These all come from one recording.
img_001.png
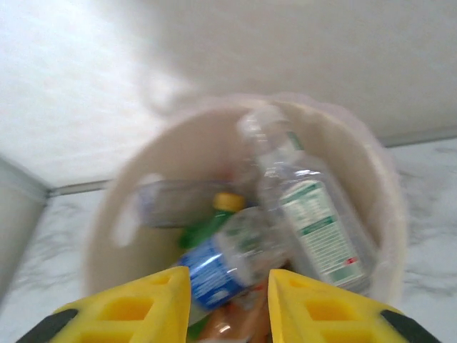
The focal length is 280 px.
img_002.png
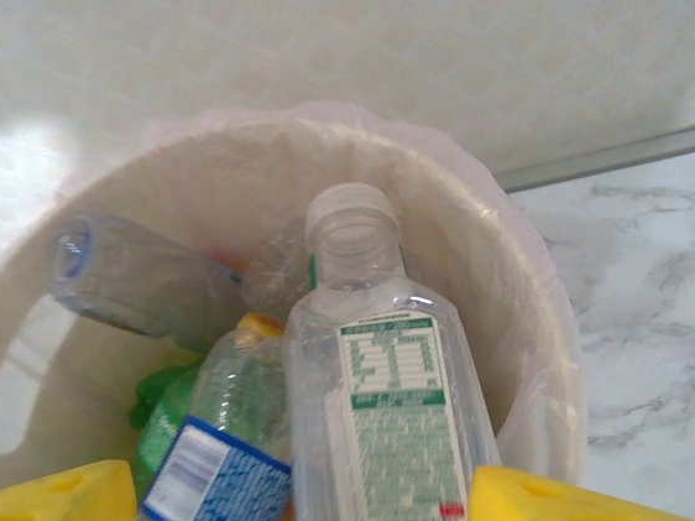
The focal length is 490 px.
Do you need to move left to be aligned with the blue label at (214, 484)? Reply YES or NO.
YES

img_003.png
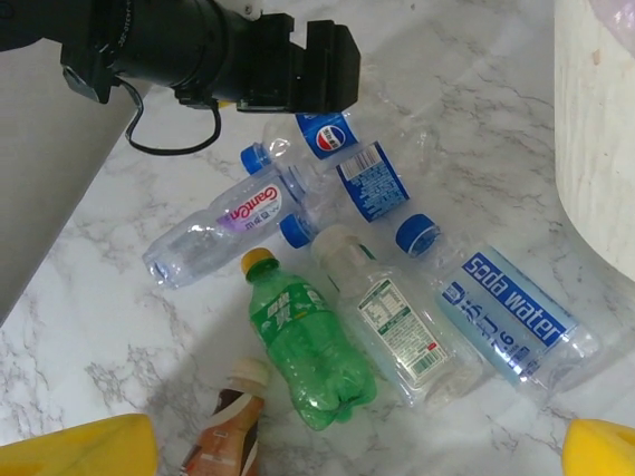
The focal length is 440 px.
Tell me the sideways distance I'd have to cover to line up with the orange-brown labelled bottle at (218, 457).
10.3cm to the left

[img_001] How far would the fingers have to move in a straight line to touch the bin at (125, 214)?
23.3cm

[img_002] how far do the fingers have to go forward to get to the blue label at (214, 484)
7.1cm

